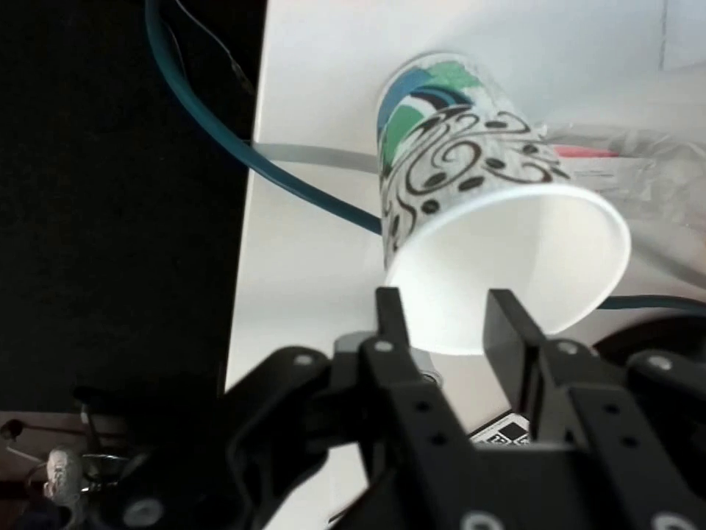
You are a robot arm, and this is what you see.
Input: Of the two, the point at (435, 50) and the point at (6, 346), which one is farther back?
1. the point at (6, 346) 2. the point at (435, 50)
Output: 1.
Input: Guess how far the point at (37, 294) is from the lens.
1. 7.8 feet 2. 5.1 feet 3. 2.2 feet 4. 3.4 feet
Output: 2.
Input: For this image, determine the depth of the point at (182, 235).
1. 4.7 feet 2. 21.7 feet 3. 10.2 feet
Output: 1.
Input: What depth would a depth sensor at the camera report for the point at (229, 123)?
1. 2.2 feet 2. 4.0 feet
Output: 2.
